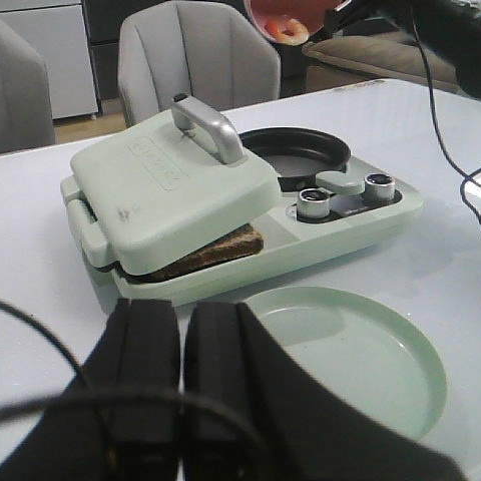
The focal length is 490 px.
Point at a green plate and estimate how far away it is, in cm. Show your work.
Location: (363, 351)
Endpoints: (280, 288), (442, 410)
Apparent size = √((442 − 280)² + (410 − 288)²) = 203 px
Physical size ≈ 16.5 cm
Distance from the camera = focal length × physical size / apparent size = 490 × 16.5 / 203 = 39.8 cm
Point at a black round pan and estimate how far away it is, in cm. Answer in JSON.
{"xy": [299, 152], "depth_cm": 67.4}
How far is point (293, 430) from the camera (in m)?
0.07
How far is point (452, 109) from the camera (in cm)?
94.5
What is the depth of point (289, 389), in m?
0.08
